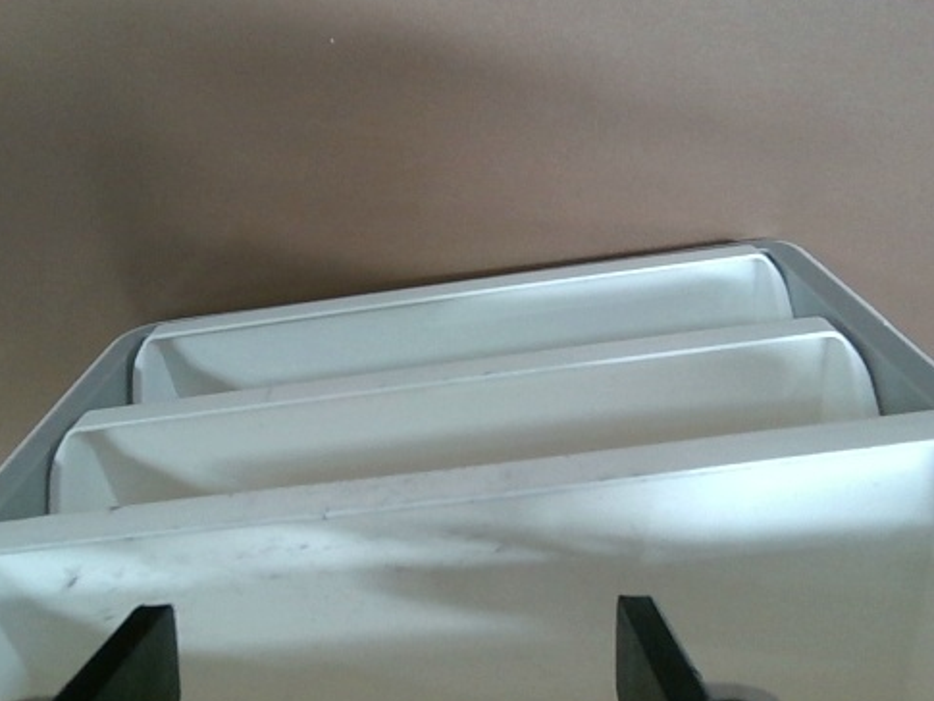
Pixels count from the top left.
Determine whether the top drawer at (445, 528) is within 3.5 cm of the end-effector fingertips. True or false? true
